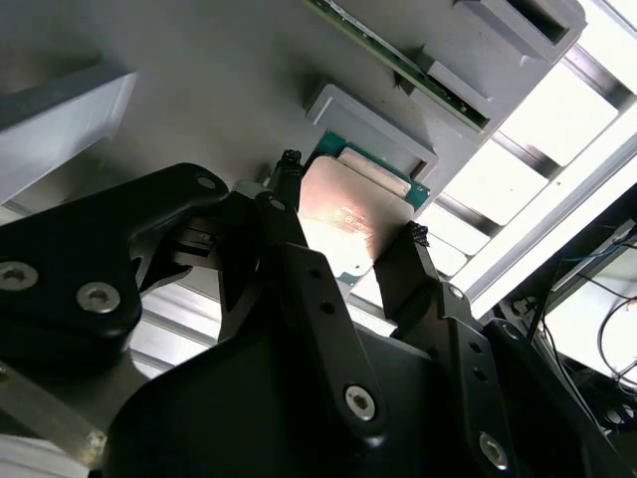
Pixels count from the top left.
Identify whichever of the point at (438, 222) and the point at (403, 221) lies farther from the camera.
the point at (438, 222)
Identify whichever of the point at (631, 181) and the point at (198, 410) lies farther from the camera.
the point at (631, 181)
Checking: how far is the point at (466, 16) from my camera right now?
roughly 14.8 cm
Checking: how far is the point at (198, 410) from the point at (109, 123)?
roughly 15.2 cm
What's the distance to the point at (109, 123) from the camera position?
roughly 16.9 cm
